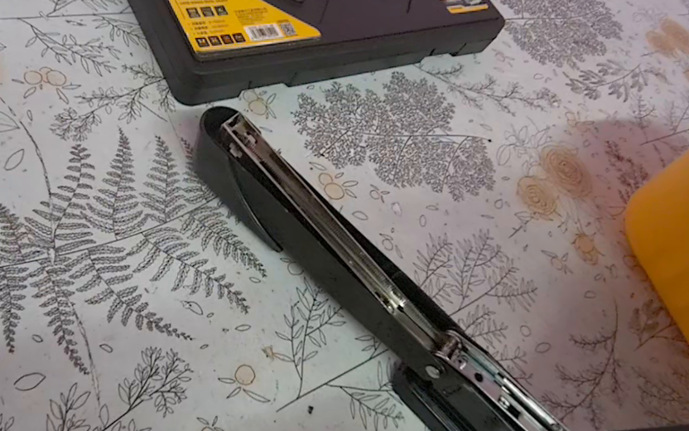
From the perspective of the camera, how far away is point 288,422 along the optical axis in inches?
8.88

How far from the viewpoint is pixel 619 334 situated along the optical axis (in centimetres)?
34.3

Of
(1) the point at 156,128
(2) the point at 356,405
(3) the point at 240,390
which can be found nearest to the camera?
(3) the point at 240,390

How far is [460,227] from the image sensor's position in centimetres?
32.8

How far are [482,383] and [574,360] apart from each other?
94 mm

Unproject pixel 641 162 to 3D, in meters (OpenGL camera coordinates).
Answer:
(0.204, 0.035, -0.444)

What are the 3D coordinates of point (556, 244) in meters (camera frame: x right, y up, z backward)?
(0.119, -0.017, -0.357)

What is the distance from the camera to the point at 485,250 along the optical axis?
327mm

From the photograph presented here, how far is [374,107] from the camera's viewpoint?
0.35m

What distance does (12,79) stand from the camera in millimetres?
239

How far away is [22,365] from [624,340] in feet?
1.02

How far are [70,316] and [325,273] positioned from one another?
0.357ft

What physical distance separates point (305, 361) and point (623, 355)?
0.623 feet

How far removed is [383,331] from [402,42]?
0.588 feet

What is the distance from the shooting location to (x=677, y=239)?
352 millimetres

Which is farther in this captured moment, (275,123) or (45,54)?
(275,123)

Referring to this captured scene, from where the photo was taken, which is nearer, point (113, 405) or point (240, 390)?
point (113, 405)

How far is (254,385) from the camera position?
225 mm

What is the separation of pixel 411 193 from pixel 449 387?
0.369 feet

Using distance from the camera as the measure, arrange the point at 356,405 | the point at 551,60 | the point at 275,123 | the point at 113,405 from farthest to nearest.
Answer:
the point at 551,60, the point at 275,123, the point at 356,405, the point at 113,405

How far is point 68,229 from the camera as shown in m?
0.22

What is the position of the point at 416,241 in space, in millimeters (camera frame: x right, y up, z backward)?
(34, -13, -307)

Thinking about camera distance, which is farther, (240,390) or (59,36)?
(59,36)
